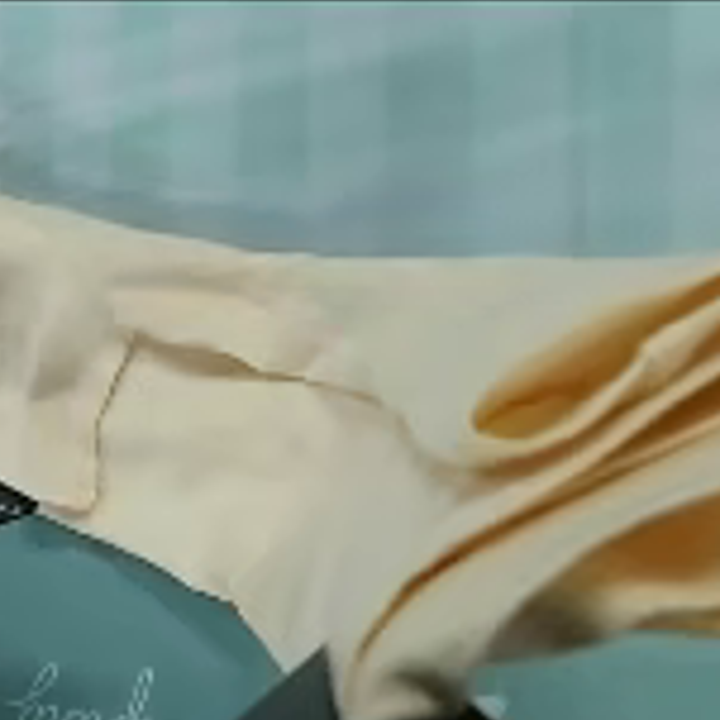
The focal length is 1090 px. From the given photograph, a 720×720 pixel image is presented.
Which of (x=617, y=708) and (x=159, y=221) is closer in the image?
(x=617, y=708)

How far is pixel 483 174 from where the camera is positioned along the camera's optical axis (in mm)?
428

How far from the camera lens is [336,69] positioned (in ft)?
1.54

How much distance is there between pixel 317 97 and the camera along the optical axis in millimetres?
472

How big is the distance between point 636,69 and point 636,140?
0.03 metres

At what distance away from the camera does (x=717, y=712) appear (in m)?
0.36

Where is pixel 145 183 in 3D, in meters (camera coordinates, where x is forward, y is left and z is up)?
(0.518, 0.100, 0.082)

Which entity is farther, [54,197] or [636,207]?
[54,197]

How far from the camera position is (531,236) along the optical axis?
41.4 centimetres

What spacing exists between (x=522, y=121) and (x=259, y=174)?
0.12 metres

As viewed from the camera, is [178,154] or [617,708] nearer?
[617,708]

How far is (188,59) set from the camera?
51.2cm

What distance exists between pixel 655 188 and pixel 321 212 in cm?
13.9

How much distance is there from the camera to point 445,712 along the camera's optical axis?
0.15m

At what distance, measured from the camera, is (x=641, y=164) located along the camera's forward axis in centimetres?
39.7

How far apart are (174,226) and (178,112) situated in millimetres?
53

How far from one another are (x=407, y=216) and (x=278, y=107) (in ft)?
0.28

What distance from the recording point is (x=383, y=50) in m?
0.46

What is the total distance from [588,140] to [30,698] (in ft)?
1.05

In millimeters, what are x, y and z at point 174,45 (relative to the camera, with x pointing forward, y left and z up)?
(518, 86, 144)

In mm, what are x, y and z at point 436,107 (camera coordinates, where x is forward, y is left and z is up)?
(443, -30, 99)
